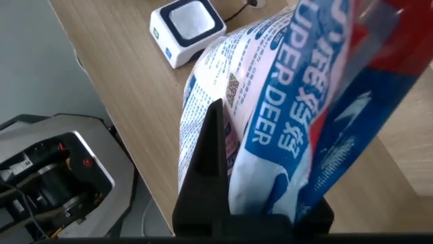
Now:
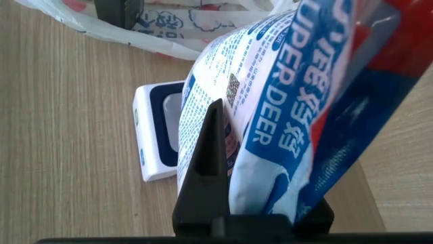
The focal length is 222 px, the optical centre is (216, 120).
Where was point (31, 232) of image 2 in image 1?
[128, 104]
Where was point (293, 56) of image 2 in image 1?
on the gripper
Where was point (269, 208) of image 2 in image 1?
on the gripper
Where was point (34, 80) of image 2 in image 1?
[88, 31]
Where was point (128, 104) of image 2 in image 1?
[146, 30]
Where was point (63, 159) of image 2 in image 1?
[126, 68]
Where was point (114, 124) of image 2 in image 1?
[144, 43]
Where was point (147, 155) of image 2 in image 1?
[172, 46]
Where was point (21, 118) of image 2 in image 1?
[93, 52]
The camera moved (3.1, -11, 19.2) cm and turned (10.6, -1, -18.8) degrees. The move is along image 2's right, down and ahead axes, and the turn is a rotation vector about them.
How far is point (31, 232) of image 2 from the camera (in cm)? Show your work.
In image 1: (128, 104)
Lens distortion: small
Corrected for the turn = (128, 104) rotated by (-10.6, 1, 18.8) degrees = (136, 118)
Disparity in y = 118 - 232 = -114 px
Pixels from centre = 118 - 120 = -2 px
Depth = (focal length * move down - pixels from centre * move ahead) / disparity = (222 * (-11) - (-2) * 19.2) / (-114) = (-2442 - (-38.4)) / (-114) = -2403.6 / (-114) = 21.1 cm
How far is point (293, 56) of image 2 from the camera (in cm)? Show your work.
In image 1: it moves with the camera, so can't triangulate
Depth ~ 5.4 cm
